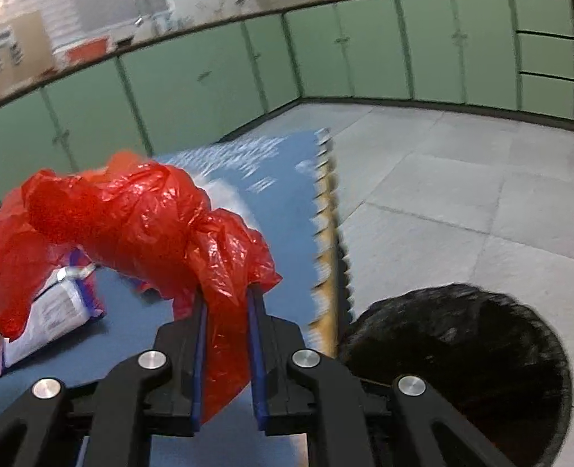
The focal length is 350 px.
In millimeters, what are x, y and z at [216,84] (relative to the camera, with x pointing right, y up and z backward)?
(-419, 932, -1985)

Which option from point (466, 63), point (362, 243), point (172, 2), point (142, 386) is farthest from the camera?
point (172, 2)

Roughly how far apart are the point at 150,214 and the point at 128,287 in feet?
0.657

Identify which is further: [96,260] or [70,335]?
[70,335]

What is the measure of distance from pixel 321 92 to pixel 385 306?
7.650 ft

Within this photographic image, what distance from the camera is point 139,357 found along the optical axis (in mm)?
76

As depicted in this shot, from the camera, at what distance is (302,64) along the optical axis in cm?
243.8

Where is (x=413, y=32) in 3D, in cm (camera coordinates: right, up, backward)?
(83.4, 119.0, -176.6)

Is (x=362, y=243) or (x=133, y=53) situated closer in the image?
(x=362, y=243)

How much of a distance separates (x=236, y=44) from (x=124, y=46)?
0.800m

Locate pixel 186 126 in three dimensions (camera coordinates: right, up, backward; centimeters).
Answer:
(-58.4, 62.8, -190.7)

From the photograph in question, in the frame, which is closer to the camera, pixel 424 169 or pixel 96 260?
pixel 96 260

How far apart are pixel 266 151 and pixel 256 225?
0.181 m

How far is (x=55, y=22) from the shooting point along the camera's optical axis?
150.8 centimetres

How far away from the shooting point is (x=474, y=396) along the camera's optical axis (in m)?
0.453

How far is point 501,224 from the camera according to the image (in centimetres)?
101.3

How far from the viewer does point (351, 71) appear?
2.214 m

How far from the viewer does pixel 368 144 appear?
1722 millimetres

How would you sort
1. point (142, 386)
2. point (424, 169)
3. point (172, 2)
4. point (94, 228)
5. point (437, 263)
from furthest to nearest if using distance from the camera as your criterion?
point (172, 2) → point (424, 169) → point (437, 263) → point (94, 228) → point (142, 386)

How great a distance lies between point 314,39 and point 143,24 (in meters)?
1.222

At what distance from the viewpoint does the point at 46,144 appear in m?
1.327

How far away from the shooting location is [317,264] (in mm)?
281

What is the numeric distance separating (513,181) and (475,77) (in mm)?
873
